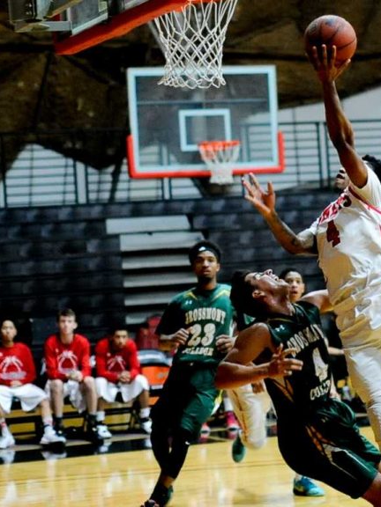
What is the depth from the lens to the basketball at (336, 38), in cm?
560.5
